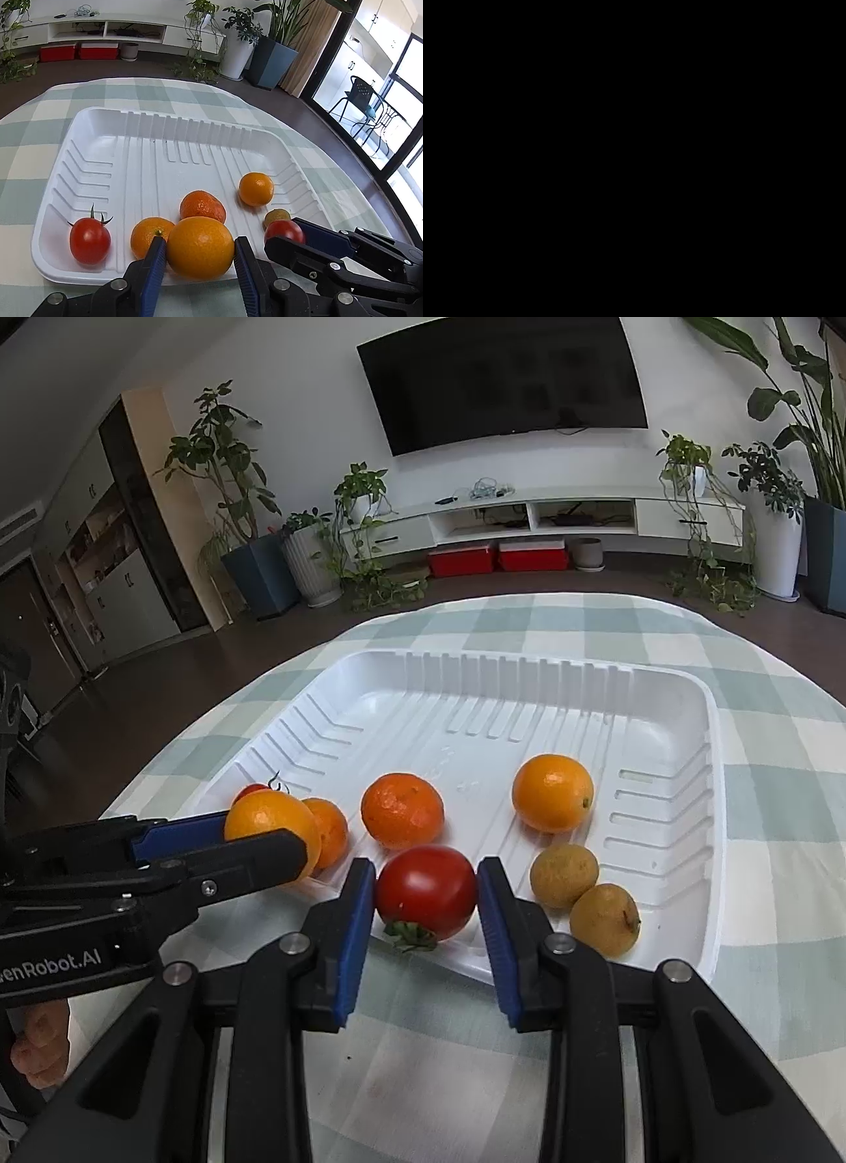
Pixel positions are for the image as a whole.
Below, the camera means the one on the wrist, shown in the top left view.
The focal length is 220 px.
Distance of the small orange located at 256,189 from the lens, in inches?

Approximately 8.7 in

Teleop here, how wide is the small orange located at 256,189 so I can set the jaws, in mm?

Approximately 39 mm

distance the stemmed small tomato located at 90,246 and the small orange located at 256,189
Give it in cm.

Approximately 16.5 cm

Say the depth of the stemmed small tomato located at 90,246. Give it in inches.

Approximately 5.4 in

